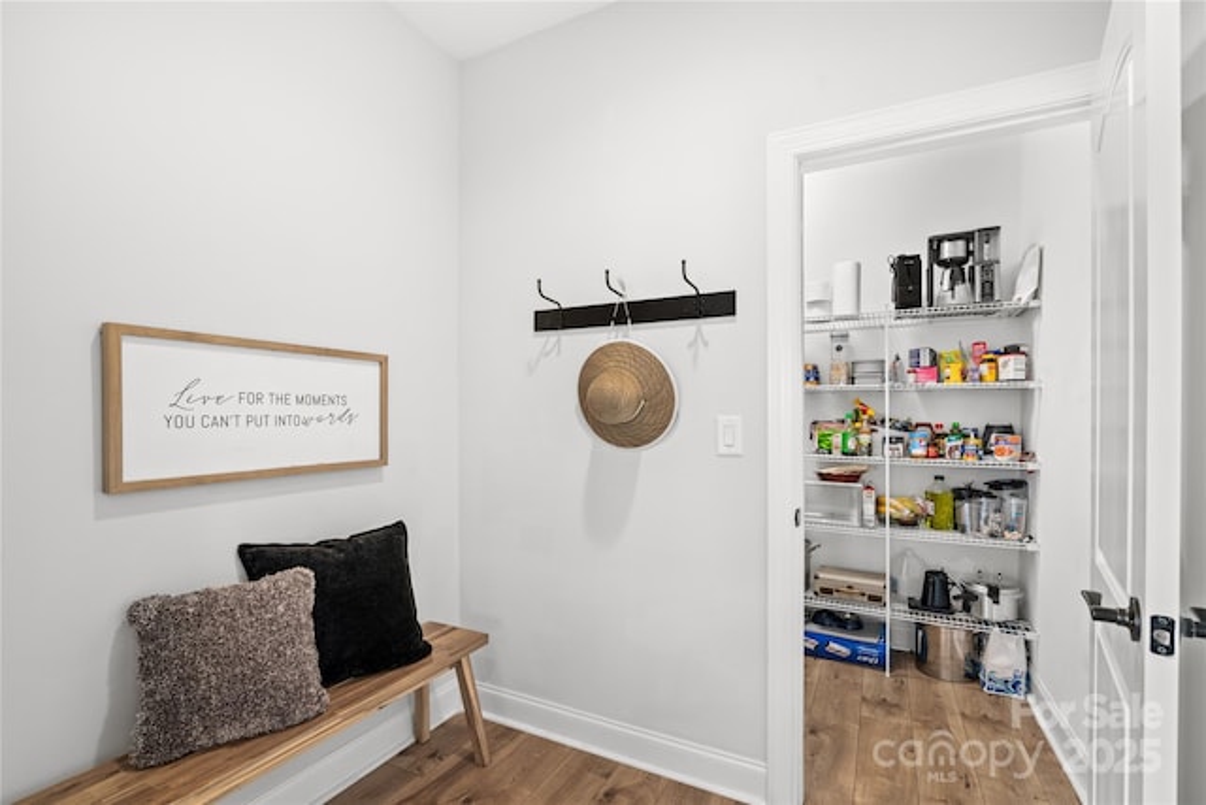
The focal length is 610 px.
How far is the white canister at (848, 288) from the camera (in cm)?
313.7
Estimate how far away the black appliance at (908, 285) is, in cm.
304.7
